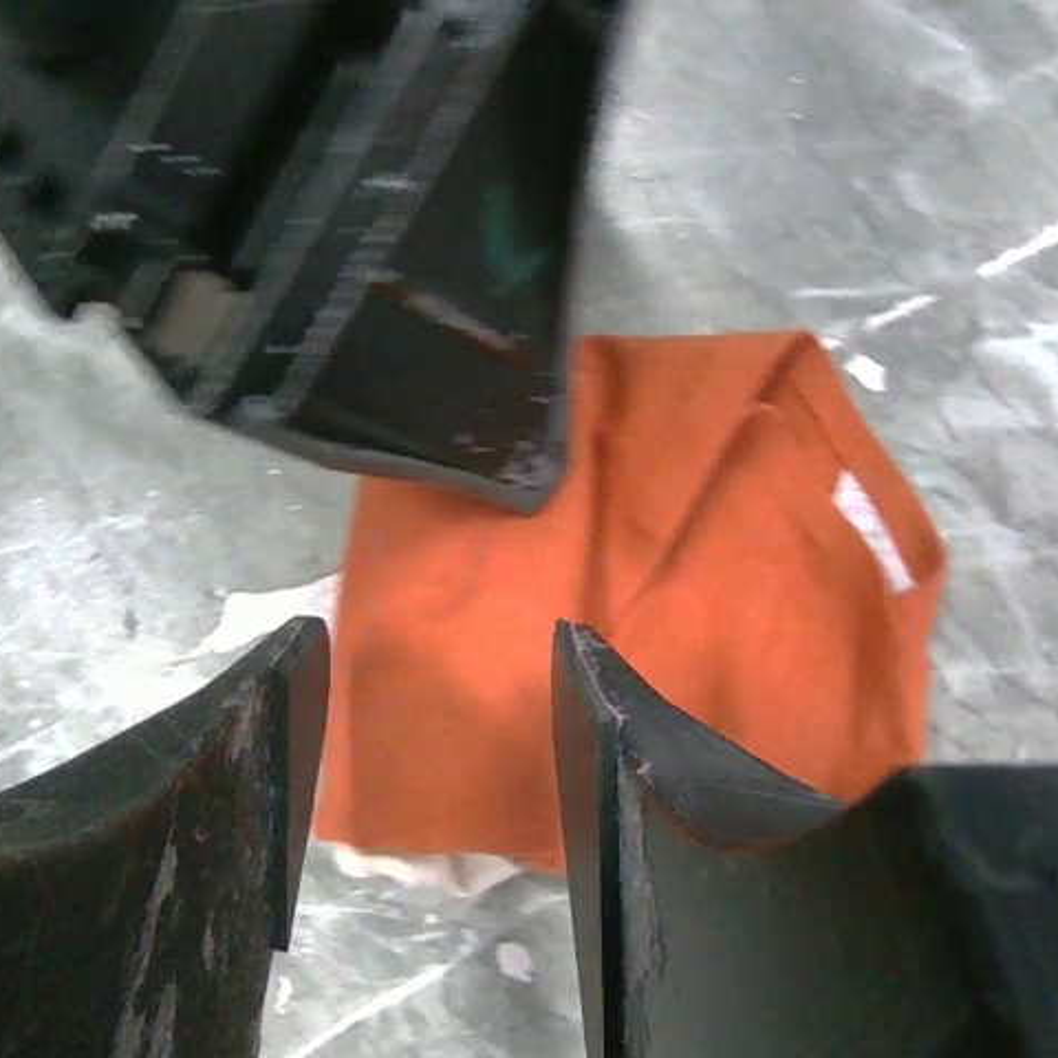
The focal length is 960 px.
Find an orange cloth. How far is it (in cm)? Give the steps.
Pixel: (691, 549)
Opposite edges: (345, 568), (931, 628)
Size in pixels = √((931 − 345)² + (628 − 568)²) = 589 px
Real size ≈ 11.9 cm
Distance = focal length × real size ÷ size in pixels = 960 × 11.9 ÷ 589 = 19.4 cm
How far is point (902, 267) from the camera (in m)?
0.207
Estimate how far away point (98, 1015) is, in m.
0.063
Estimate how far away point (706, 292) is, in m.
0.208
